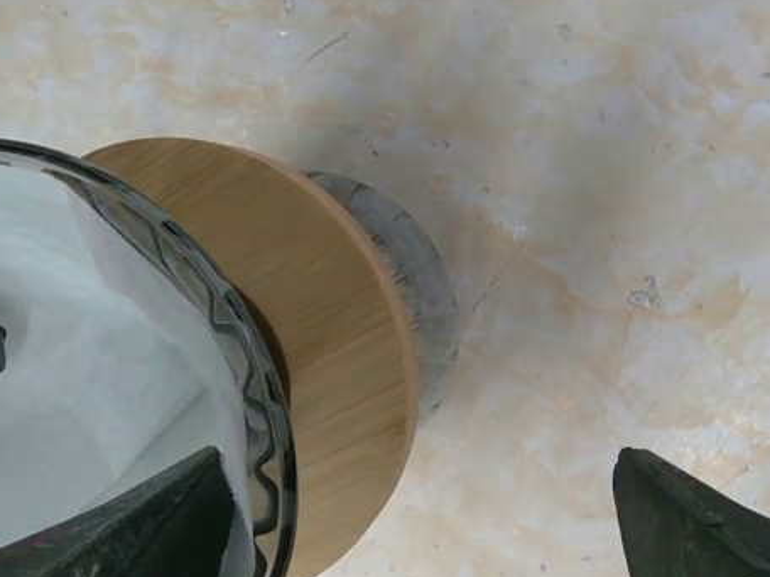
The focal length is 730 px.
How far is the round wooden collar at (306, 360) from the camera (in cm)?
17.2
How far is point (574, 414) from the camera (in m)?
0.273
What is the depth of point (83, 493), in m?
0.151
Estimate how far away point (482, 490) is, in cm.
28.6
